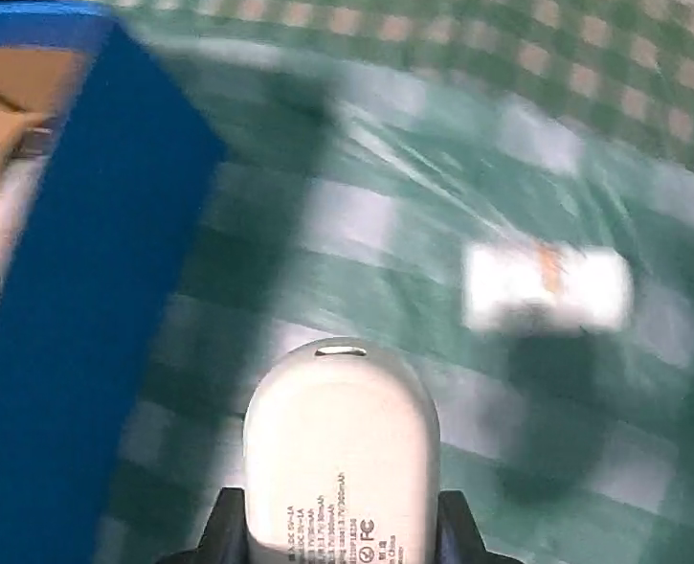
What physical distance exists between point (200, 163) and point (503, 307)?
0.126 meters

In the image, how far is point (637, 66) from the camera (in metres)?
0.559

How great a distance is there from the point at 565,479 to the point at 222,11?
65.0cm

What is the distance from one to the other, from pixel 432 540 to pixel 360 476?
1.9cm

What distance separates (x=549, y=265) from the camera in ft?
0.616

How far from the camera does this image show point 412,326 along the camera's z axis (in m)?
0.220

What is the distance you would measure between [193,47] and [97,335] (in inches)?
5.67

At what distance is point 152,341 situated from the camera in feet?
0.755

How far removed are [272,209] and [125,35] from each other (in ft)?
0.330

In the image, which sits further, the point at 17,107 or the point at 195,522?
the point at 17,107

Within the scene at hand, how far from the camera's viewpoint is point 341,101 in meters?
0.239

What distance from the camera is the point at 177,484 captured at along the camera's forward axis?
22.0 centimetres

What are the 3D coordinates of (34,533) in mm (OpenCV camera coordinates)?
(-111, 85, 173)

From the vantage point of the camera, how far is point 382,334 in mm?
221

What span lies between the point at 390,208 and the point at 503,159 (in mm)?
50

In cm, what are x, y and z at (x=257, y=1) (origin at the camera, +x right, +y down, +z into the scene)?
(-10.5, -34.1, 65.0)

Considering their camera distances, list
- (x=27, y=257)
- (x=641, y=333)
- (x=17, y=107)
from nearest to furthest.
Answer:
(x=27, y=257) → (x=641, y=333) → (x=17, y=107)

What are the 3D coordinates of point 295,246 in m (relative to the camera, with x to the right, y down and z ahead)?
(-0.020, -0.014, 0.232)

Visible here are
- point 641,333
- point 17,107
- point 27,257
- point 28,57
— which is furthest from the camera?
point 17,107

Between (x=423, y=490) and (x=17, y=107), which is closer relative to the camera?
(x=423, y=490)

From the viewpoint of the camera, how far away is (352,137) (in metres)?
0.236

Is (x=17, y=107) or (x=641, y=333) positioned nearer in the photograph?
(x=641, y=333)

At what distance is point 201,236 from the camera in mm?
238
